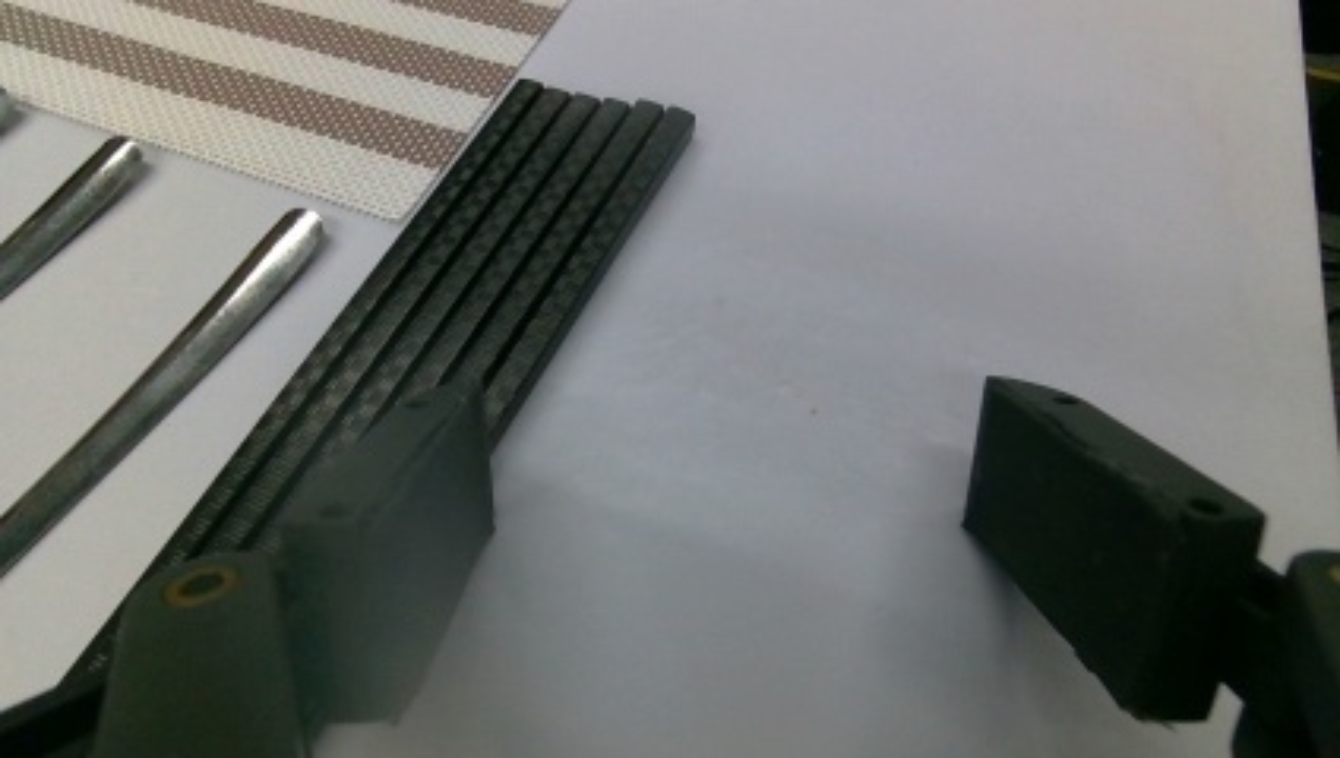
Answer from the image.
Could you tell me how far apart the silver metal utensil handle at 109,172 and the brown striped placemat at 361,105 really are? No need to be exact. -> 5 cm
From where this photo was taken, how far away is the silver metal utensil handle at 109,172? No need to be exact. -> 13 cm
